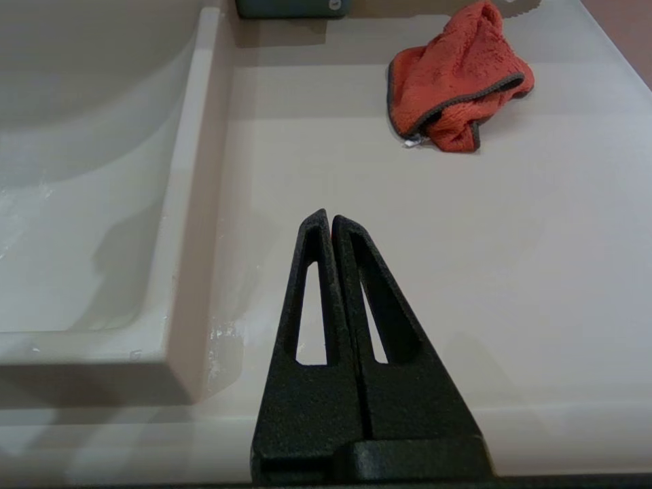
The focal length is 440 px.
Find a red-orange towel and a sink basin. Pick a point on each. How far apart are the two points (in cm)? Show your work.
Red-orange towel: pixel (455, 77), depth ~ 33.3 cm
Sink basin: pixel (39, 282), depth ~ 31.6 cm
Offset in the image plane ~ 34.9 cm
Depth offset = 33.3 - 31.6 = 1.7 cm
Distance = sqrt(offset in the image plane**2 + depth offset**2) = sqrt(34.9**2 + 1.7**2) = 34.9 cm
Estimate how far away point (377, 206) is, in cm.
30.8
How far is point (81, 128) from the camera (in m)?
0.425
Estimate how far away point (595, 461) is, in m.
0.220
